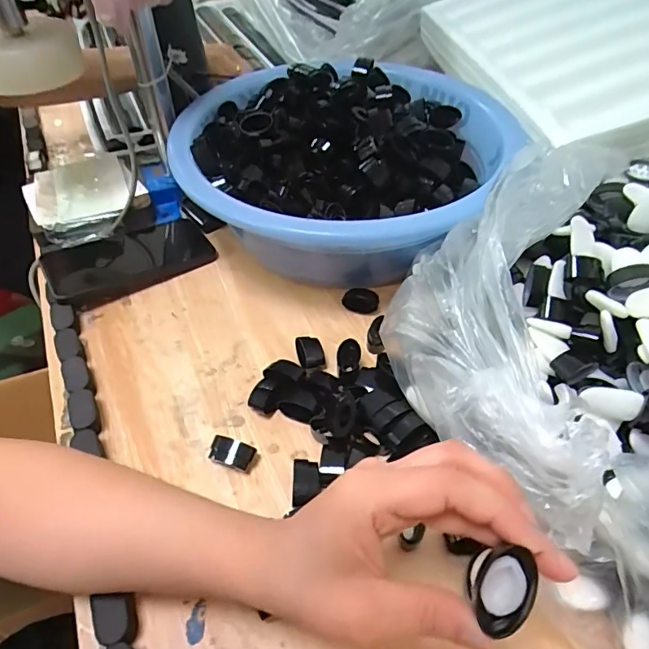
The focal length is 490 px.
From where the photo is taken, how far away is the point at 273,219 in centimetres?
38.7

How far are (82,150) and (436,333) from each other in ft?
2.04

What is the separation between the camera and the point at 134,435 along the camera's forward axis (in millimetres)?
379

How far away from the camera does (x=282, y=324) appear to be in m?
0.46

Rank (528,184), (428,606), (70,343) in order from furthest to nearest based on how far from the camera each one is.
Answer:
(70,343), (528,184), (428,606)

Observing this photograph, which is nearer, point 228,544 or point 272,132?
point 228,544

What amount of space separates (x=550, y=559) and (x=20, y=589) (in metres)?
0.61

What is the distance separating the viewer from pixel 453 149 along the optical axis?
1.677 ft

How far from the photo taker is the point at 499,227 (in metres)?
0.32

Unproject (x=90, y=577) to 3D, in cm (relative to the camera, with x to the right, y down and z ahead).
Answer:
(-12.7, 13.8, 26.5)

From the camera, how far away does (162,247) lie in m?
0.57

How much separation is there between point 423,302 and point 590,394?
122mm

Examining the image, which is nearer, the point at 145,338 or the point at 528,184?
the point at 528,184

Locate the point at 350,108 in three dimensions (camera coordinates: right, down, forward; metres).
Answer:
(0.031, -0.251, 0.566)

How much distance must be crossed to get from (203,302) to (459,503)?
357 millimetres

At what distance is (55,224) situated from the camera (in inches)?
19.77

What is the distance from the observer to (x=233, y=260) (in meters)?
0.53

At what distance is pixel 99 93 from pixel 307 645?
64.7 centimetres

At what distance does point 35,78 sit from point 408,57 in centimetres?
56.2

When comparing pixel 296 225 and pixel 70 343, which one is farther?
pixel 70 343

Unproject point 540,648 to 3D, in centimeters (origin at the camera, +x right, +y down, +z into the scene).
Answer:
(12.2, 18.3, 27.5)

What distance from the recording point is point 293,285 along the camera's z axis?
1.637 feet

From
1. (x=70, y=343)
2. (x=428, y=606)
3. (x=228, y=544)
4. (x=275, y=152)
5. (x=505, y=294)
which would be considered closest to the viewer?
(x=428, y=606)
